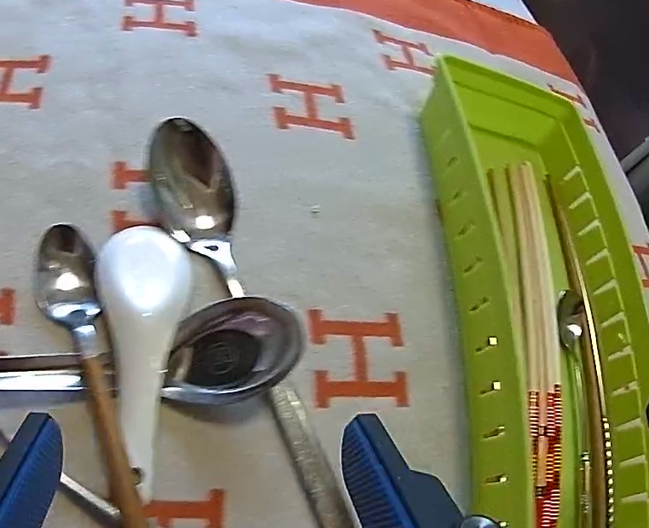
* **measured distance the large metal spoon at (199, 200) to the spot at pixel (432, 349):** 13.3 centimeters
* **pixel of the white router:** Not in view
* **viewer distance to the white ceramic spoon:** 19.6 centimeters
